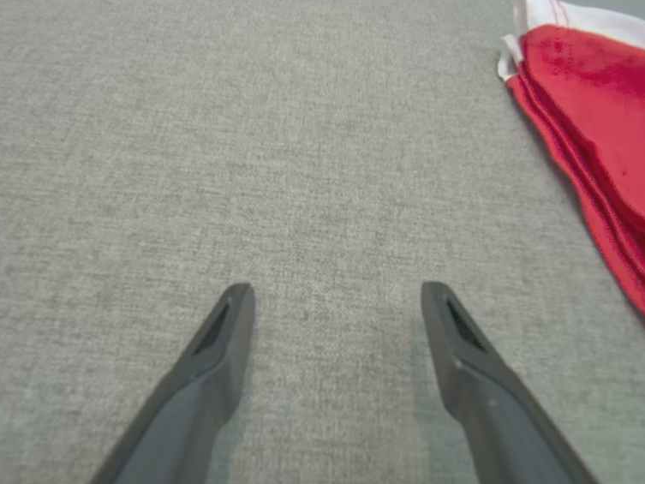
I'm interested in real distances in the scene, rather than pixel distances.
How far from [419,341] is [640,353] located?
0.210ft

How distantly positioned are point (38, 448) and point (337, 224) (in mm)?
90

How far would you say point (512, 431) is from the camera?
0.063 meters

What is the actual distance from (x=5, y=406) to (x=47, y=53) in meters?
0.141

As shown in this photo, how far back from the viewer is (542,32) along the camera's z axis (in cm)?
16.5

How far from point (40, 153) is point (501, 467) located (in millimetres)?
152

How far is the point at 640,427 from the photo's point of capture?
9.8cm

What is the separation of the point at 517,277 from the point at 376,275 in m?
0.043

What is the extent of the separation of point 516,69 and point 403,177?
0.088 m

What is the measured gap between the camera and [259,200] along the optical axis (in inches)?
5.17

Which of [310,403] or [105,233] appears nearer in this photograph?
[310,403]

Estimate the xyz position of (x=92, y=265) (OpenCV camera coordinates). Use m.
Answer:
(-0.061, 0.007, 0.114)

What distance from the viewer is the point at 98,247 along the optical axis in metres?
0.117

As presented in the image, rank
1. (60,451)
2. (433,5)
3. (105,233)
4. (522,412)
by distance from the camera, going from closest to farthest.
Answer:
(522,412), (60,451), (105,233), (433,5)

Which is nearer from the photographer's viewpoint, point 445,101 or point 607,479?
point 607,479

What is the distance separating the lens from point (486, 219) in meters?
0.133

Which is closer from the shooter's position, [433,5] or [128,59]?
[128,59]

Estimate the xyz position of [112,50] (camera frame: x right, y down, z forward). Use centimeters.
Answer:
(-8.4, -7.7, 17.6)

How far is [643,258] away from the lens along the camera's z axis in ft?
0.399

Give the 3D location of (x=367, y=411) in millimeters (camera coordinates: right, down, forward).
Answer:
(11, 40, 97)

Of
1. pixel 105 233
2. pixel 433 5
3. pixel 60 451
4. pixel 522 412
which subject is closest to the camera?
pixel 522 412

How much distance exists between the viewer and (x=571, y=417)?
0.323 ft

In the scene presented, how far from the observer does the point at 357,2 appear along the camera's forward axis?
0.224m
